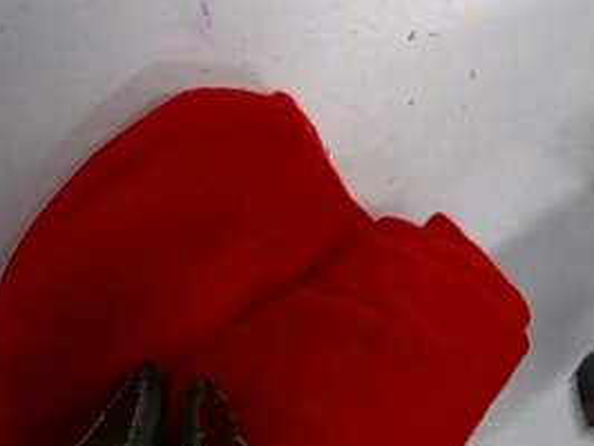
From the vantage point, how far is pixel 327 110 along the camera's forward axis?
0.560 feet

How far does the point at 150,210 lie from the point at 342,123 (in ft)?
0.167

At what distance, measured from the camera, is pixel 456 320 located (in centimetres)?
15.7

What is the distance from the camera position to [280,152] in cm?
15.1

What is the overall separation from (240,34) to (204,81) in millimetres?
11

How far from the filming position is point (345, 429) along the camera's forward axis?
0.146m

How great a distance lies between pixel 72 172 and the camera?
136 mm

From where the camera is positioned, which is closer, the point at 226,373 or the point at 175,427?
the point at 175,427

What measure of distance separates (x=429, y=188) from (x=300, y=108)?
0.165 feet

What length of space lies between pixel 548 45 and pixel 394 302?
0.304 ft

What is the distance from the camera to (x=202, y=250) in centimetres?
14.4

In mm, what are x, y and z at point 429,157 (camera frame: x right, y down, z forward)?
(28, -14, 194)

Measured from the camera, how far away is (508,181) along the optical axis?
0.701 ft

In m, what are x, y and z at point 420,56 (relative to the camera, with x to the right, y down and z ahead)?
(0.025, -0.034, 0.186)

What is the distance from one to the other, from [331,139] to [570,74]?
8.0 centimetres

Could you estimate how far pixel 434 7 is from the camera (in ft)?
0.611

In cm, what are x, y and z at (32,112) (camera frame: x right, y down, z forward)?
(-4.0, -1.7, 13.0)

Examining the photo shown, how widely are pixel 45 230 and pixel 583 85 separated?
150 millimetres

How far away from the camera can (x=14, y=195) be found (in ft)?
0.428
